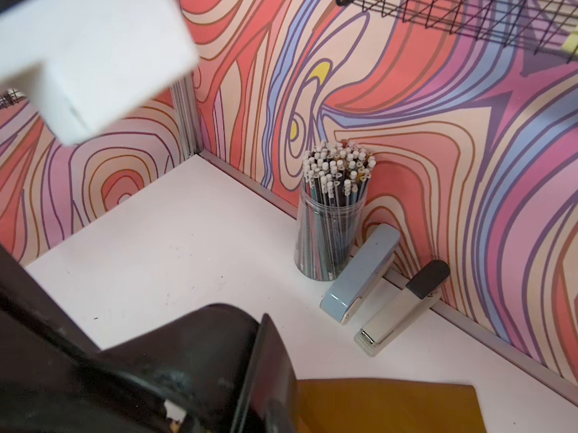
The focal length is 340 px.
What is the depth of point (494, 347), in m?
0.455
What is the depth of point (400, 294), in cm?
44.8
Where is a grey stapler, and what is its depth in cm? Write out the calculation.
Position in the image: (353, 284)
Edges: (330, 315), (395, 229)
Apparent span = √((395 - 330)² + (315 - 229)²) = 108 px
Actual span ≈ 15.3 cm
Distance = focal length × actual span / apparent span = 340 × 15.3 / 108 = 48.2 cm
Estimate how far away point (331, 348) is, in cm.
45.4
